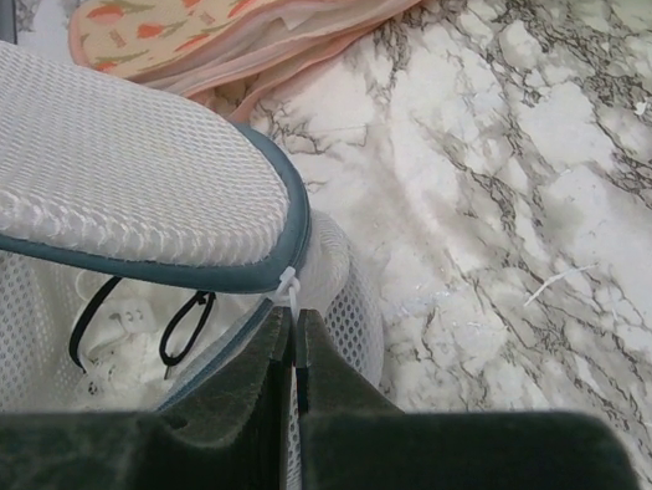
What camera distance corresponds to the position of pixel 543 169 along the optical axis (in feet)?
0.997

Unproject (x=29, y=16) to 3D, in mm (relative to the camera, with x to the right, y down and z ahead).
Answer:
(-291, -223, 521)

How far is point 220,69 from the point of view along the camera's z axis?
1.178ft

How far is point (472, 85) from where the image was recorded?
1.118 feet

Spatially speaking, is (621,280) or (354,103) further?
(354,103)

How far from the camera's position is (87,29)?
426 millimetres

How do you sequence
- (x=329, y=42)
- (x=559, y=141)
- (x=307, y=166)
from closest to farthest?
(x=559, y=141), (x=307, y=166), (x=329, y=42)

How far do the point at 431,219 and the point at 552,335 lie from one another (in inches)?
3.54

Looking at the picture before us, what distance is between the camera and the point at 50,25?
50.3 centimetres

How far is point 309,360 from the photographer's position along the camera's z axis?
102mm

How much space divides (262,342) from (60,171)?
7.5 centimetres

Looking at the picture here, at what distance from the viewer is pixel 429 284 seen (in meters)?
0.295

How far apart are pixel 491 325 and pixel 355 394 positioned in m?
0.208

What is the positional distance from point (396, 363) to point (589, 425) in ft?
0.830

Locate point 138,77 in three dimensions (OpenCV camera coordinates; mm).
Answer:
(-130, -116, 371)

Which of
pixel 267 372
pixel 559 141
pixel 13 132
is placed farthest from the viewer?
pixel 559 141

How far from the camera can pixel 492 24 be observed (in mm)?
357

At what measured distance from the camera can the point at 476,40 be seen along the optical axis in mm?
355

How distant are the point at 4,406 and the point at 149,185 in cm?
14.3

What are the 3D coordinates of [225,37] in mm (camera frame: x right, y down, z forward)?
(-67, -138, 359)

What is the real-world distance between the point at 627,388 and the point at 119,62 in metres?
0.388

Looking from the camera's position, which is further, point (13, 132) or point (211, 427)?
point (13, 132)

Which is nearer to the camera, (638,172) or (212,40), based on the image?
(638,172)
